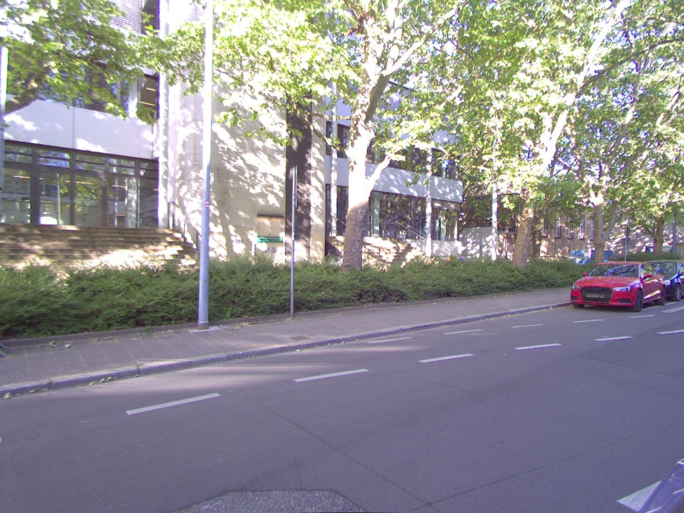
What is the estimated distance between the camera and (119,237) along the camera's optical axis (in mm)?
14688

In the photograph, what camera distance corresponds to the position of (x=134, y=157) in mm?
19421

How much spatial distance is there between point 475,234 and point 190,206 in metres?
33.7

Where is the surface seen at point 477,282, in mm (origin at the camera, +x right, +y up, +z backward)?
(4518, -834, -14068)

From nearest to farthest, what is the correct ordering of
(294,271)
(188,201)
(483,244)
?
(294,271), (188,201), (483,244)

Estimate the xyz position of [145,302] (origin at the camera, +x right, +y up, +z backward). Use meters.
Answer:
(-3.54, -0.81, -7.75)

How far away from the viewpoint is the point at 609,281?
12.1 meters

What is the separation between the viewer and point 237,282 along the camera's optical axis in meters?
9.43

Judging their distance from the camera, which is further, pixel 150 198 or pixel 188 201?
pixel 150 198

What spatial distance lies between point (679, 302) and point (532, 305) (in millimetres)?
5719

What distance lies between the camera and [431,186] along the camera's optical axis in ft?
85.7

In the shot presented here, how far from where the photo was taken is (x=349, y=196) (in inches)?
447

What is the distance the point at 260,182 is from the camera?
17847mm

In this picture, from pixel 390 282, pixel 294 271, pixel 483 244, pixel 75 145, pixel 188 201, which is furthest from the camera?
pixel 483 244

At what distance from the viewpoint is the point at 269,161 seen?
18053 mm

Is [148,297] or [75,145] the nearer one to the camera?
[148,297]

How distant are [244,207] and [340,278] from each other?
798 centimetres

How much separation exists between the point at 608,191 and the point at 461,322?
62.5ft

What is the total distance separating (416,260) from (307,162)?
7.59 m

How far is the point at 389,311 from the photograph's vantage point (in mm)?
10398

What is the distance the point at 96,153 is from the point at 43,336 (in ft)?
47.2

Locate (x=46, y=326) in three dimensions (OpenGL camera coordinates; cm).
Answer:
(-467, -107, -682)

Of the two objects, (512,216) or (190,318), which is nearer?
(190,318)
